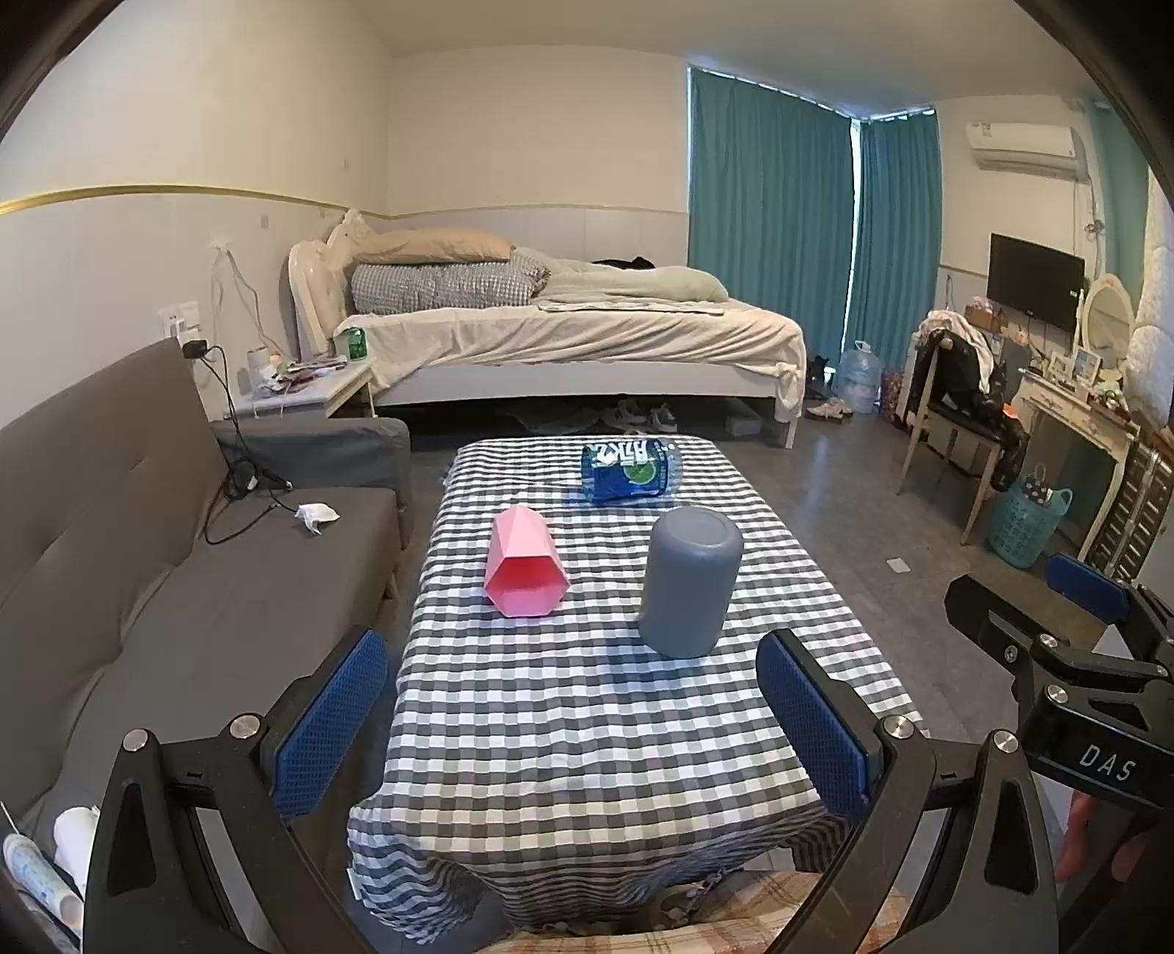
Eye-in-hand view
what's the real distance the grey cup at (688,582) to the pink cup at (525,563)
0.128 m
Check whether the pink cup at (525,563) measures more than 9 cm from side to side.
Nope
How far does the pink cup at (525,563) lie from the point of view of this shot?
0.354 m
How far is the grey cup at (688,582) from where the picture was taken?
0.302 m
